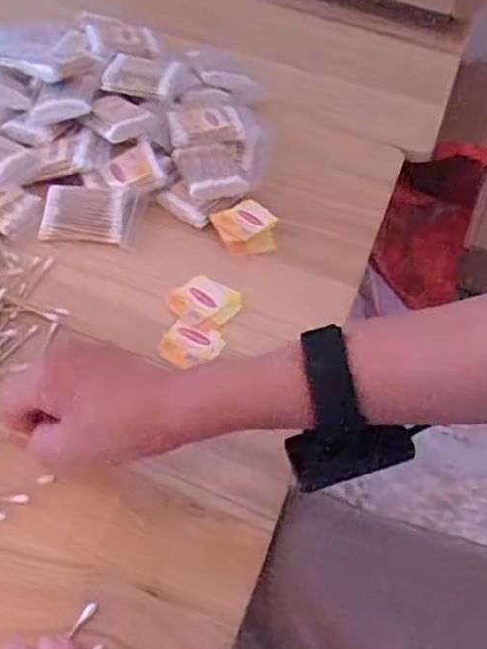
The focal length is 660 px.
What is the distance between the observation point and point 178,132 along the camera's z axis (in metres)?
0.654

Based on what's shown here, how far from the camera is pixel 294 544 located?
44.4cm

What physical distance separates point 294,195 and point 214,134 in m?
0.101

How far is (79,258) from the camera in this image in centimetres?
58.0

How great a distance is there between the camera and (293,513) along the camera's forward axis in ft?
1.488

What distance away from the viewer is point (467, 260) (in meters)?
1.135

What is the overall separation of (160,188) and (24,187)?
0.130 meters

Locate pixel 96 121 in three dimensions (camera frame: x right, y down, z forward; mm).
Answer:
(-145, -201, 639)

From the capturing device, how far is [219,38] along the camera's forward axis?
101.0 cm

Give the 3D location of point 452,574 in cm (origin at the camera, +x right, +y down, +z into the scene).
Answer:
(13.4, 16.1, 44.0)

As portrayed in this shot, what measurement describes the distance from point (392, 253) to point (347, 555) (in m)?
0.766

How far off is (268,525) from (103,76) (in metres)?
0.483

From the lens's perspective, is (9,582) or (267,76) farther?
(267,76)

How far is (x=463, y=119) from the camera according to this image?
1274mm

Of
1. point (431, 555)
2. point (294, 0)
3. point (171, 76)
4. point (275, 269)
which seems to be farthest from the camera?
point (294, 0)

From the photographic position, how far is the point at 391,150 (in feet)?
2.444

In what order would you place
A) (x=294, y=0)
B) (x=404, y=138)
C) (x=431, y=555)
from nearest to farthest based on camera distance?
(x=431, y=555)
(x=404, y=138)
(x=294, y=0)

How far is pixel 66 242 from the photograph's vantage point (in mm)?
585

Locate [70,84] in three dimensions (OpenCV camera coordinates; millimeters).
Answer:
(-178, -246, 659)

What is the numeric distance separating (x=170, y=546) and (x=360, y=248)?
336 millimetres

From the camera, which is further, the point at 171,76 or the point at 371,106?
the point at 371,106

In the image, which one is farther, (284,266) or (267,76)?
(267,76)

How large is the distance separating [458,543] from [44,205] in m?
0.439
